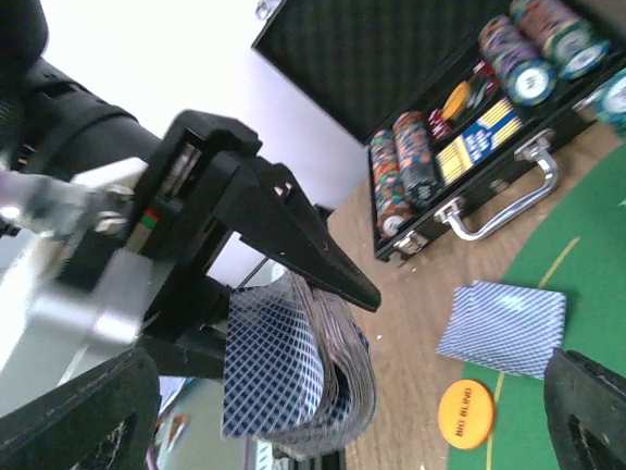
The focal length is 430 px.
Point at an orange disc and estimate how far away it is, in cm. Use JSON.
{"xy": [467, 407], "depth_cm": 31.3}
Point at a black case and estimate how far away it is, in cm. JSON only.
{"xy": [375, 37], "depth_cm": 53.1}
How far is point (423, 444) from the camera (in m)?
0.338
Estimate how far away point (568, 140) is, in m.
0.361
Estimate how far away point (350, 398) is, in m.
0.136
